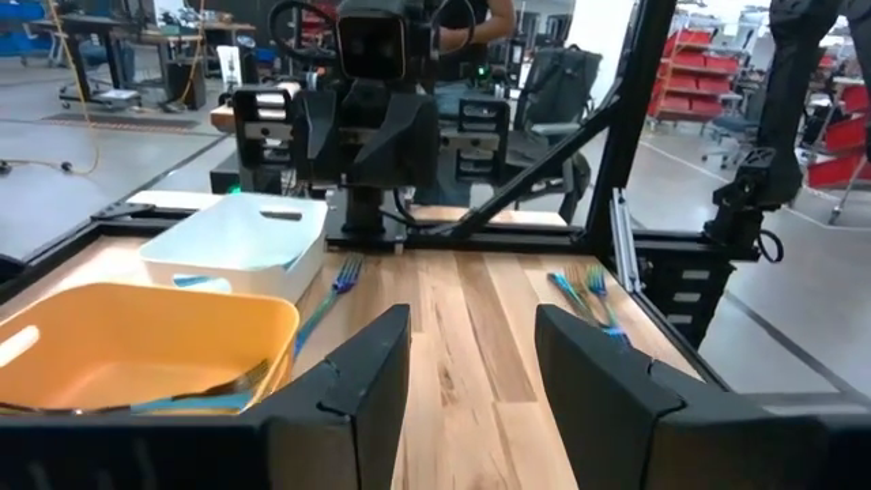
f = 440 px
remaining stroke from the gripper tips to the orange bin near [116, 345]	23.7 centimetres.
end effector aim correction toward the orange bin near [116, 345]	Left: 29.7 centimetres / down: 15.7 centimetres.
